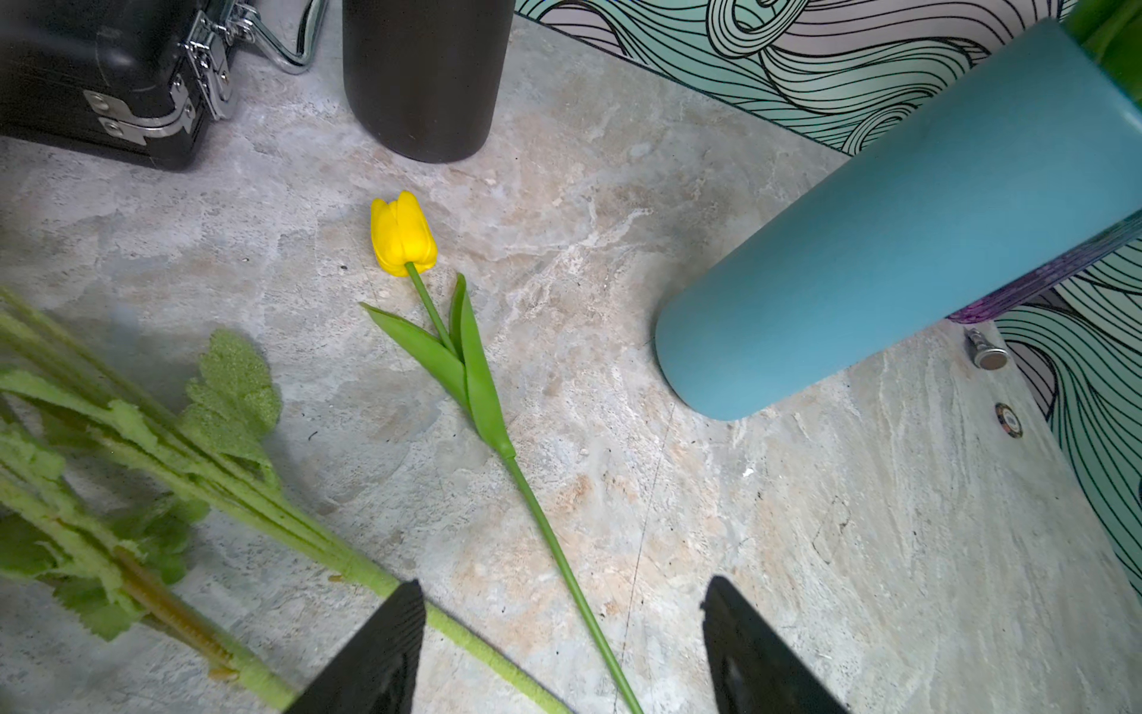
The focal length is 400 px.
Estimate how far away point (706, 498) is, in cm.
28.0
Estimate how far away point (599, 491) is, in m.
0.253
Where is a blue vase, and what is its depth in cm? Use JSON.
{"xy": [1009, 169], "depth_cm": 14.2}
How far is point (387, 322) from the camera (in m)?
0.233
